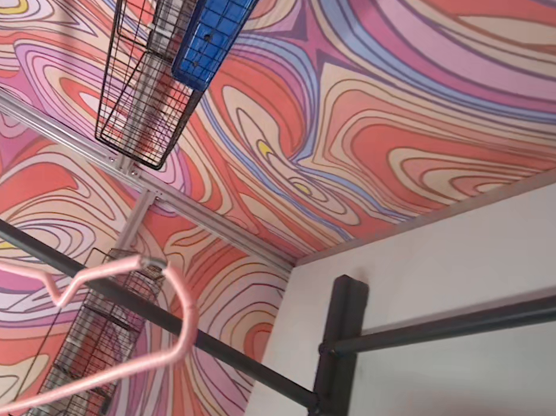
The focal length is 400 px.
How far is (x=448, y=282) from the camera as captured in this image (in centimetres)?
58.4

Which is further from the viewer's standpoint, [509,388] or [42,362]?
[42,362]

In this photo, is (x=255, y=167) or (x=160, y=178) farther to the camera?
(x=160, y=178)

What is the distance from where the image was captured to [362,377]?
612 mm

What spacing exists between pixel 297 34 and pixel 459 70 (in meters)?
0.173

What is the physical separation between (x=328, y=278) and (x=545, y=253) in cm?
37.1

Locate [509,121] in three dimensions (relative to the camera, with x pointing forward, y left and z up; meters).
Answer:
(0.546, -0.236, 0.088)

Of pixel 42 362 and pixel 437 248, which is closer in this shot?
pixel 437 248

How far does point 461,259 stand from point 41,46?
72.3 centimetres

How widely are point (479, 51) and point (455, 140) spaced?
0.407ft

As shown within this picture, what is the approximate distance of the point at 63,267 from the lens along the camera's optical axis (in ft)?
1.577

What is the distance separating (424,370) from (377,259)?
211mm

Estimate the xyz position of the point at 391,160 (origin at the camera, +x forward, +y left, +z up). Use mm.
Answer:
(648, -145, 62)

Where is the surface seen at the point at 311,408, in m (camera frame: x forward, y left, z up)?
(0.593, -0.038, -0.260)

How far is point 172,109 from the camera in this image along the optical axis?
0.673m

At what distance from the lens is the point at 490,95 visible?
0.526m

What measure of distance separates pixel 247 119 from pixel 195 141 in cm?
14.0

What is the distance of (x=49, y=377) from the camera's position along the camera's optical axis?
27.22 inches

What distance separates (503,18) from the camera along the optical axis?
45.4cm

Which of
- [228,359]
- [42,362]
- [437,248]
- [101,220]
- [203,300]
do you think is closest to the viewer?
[228,359]

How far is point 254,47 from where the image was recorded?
54.7 centimetres

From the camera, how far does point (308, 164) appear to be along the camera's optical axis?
28.17 inches

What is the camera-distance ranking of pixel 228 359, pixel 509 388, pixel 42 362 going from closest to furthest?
pixel 509 388 → pixel 228 359 → pixel 42 362
